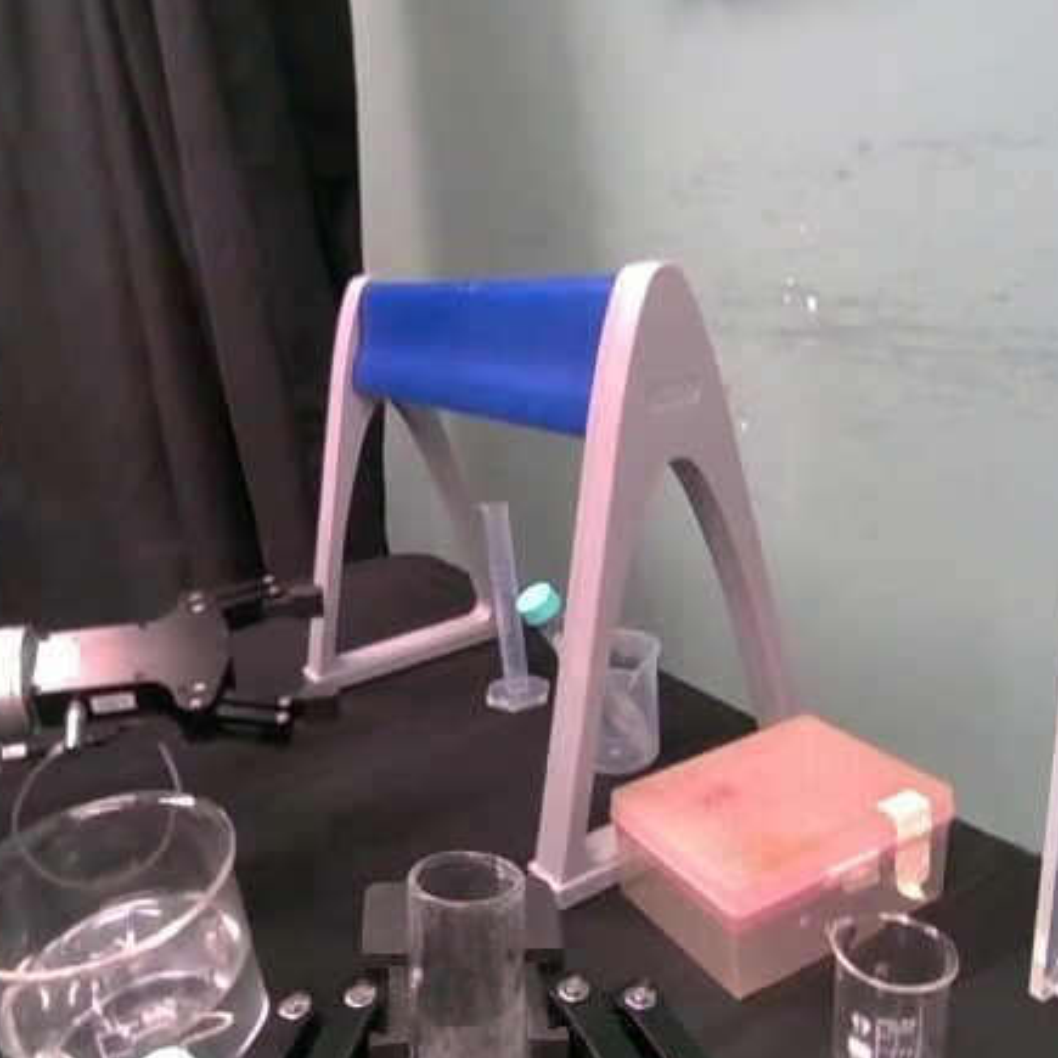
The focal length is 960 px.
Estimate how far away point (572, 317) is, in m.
0.425
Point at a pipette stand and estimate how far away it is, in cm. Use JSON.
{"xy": [599, 358], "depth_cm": 39.4}
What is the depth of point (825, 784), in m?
0.408
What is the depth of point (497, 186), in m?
1.131
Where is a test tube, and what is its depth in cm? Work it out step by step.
Location: (453, 937)
Edges: (410, 979), (522, 978)
Size in pixels = √((522 - 410)² + (979 - 978)²) = 112 px
Physical size ≈ 1.7 cm
Distance = focal length × physical size / size in pixels = 960 × 1.7 / 112 = 14.6 cm
